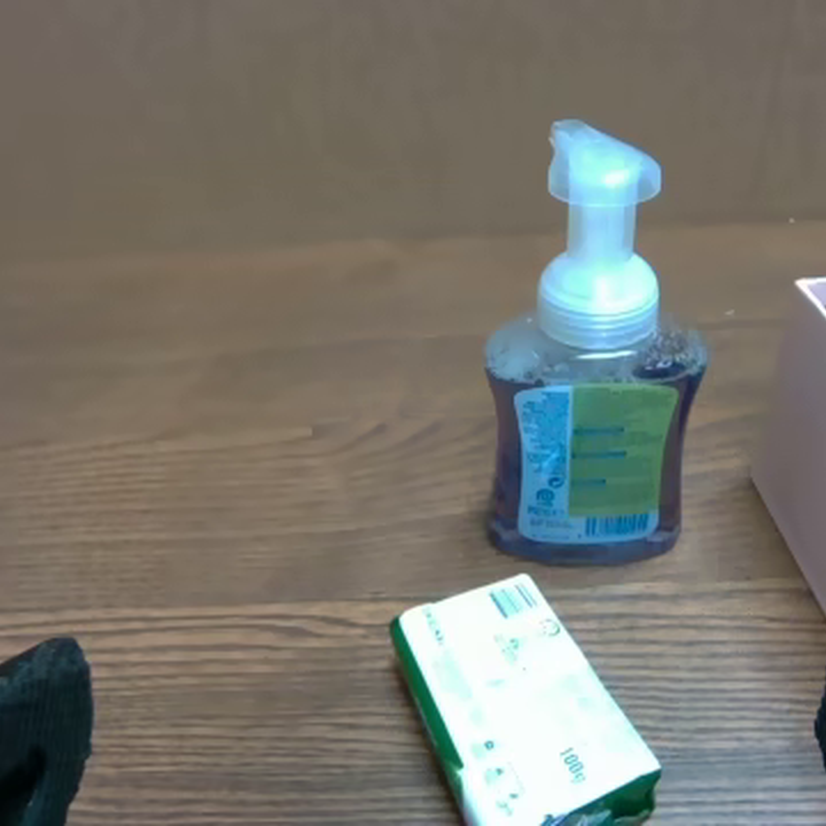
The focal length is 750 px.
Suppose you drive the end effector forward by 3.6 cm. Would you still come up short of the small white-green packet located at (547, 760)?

Yes

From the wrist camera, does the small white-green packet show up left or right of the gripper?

Right

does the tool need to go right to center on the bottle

Yes

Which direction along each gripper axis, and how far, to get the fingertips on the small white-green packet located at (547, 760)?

2.6 cm right, then 11.4 cm down, then 8.0 cm forward

